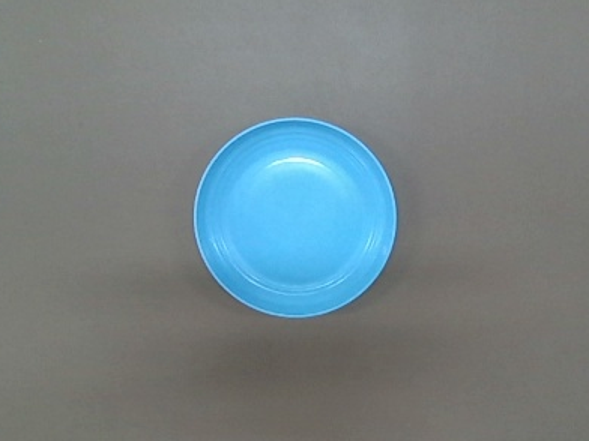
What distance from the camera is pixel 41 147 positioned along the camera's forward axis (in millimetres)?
588

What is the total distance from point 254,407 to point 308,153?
27.7 cm

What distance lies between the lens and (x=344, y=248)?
0.589 meters

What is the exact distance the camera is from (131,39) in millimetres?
572

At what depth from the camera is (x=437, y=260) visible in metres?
0.597

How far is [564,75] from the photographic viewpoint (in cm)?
56.9

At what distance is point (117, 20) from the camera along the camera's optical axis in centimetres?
56.9

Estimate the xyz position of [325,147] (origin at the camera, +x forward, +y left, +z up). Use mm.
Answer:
(576, -31, 71)

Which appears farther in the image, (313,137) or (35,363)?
(35,363)

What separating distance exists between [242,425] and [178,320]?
136mm

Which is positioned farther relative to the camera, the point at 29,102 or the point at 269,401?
the point at 269,401

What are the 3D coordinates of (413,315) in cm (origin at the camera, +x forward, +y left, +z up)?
(60.5, -12.6, -10.1)

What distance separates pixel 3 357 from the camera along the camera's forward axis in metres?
0.619

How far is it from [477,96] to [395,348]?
272mm

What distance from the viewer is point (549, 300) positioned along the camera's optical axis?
0.601 meters

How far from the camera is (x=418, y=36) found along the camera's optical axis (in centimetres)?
56.6

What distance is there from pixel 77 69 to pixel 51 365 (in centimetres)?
30.7

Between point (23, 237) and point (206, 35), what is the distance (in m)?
0.276

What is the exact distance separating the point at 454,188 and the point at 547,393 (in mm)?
251

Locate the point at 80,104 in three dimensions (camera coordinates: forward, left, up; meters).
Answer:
(0.581, 0.209, 0.113)
